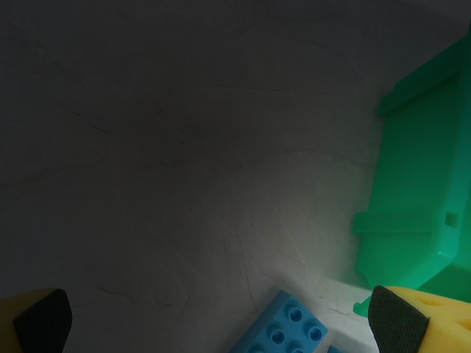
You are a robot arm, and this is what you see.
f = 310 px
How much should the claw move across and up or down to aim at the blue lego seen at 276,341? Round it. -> 1 inch to the right and 3 inches down should do it.
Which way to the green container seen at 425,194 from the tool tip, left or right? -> I'm going with right.
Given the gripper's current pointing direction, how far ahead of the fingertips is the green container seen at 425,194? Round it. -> 3 inches forward.
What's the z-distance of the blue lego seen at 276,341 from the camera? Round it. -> That's 7 inches.
